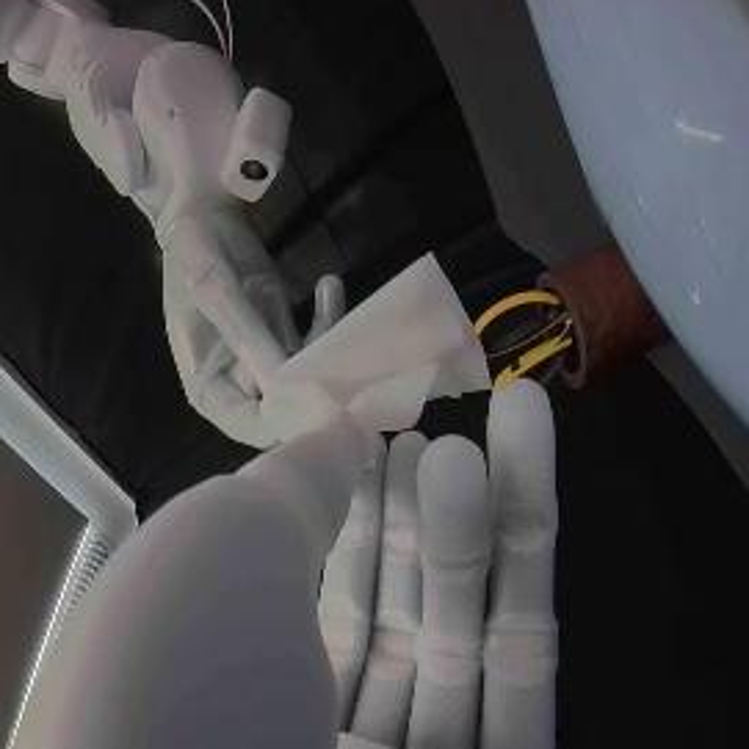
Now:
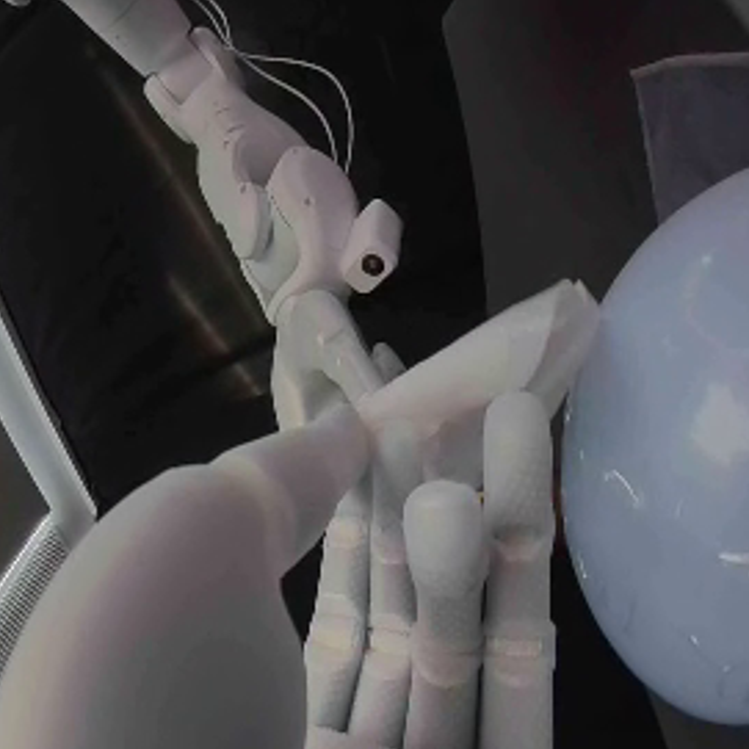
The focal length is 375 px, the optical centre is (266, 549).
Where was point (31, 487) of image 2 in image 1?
[66, 507]
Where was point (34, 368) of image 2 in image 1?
[41, 394]
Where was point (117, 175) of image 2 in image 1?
[58, 175]
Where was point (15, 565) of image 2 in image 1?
[66, 585]
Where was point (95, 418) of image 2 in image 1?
[110, 417]
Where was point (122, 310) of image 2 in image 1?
[104, 301]
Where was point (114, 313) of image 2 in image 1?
[98, 308]
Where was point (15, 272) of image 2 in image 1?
out of view
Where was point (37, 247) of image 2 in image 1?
[7, 280]
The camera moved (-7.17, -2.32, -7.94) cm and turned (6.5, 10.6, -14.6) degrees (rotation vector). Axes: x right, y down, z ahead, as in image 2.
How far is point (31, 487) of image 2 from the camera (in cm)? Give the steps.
Same point in image 1: (66, 507)
Lens distortion: too large to triangulate
Depth by eye: about 130.8 cm
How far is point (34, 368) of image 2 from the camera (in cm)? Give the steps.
Same point in image 1: (41, 394)
Lens distortion: too large to triangulate
Depth by eye: about 127.5 cm
